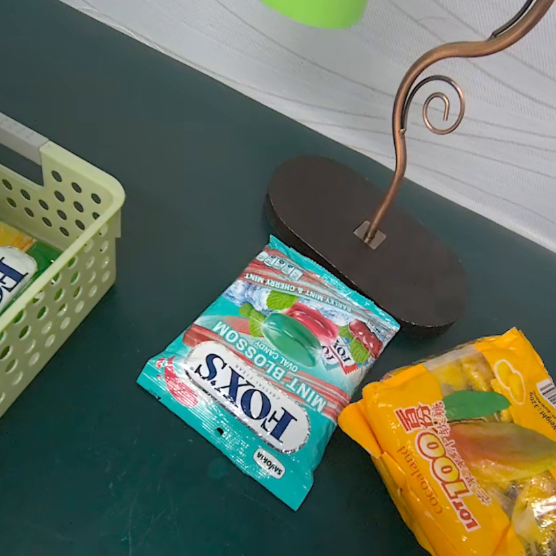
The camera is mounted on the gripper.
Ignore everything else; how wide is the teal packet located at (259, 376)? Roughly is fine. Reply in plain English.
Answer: The physical width of the teal packet located at (259, 376) comes out to 12 centimetres.
